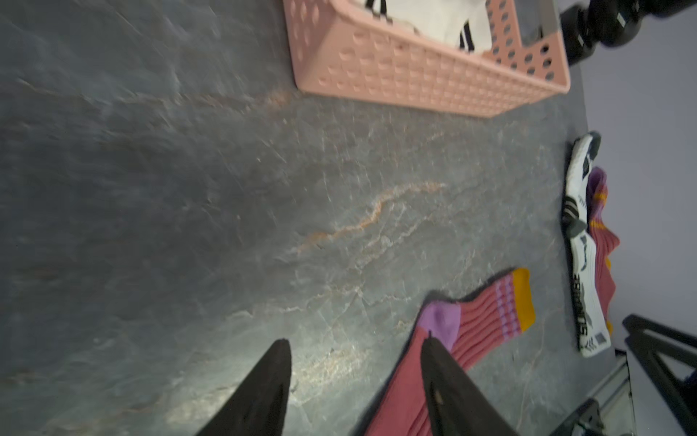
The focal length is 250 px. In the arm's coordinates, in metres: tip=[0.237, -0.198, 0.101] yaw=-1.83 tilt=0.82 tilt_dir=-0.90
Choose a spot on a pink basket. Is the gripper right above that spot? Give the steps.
Pink basket: pixel (396, 75)
Where the gripper would land: (351, 353)
Offset right in the picture ≈ 0.061 m
Offset up in the picture ≈ 0.158 m
Picture right, in the arm's axes = (cos(yaw), sin(yaw)) = (cos(-1.83), sin(-1.83)) = (-0.256, -0.967)
Picture up, in the arm's axes = (-sin(yaw), cos(yaw)) = (0.967, -0.256)
Move = offset right × picture right + offset up × picture up = 0.061 × (-0.256, -0.967) + 0.158 × (0.967, -0.256) = (0.137, -0.099) m
Target = tip + move = (0.237, -0.198) + (0.137, -0.099) = (0.374, -0.297) m
Length of the move = √(0.137² + (-0.099)²) = 0.169 m
Lined up (within 0.02 m)? 0.169 ≥ 0.02, so no
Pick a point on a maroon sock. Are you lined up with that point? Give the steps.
Maroon sock: pixel (483, 317)
Where the gripper would land: (351, 353)
Offset right in the picture ≈ 0.220 m
Offset up in the picture ≈ -0.026 m (measured in the arm's xy plane; from this camera angle, the point appears above the landing spot)
Picture right, in the arm's axes = (cos(yaw), sin(yaw)) = (cos(-1.83), sin(-1.83)) = (-0.256, -0.967)
Picture up, in the arm's axes = (-sin(yaw), cos(yaw)) = (0.967, -0.256)
Move = offset right × picture right + offset up × picture up = 0.220 × (-0.256, -0.967) + (-0.026) × (0.967, -0.256) = (-0.081, -0.206) m
Target = tip + move = (0.237, -0.198) + (-0.081, -0.206) = (0.156, -0.404) m
Length of the move = √((-0.081)² + (-0.206)²) = 0.221 m
Lined up (within 0.02 m)? 0.221 ≥ 0.02, so no
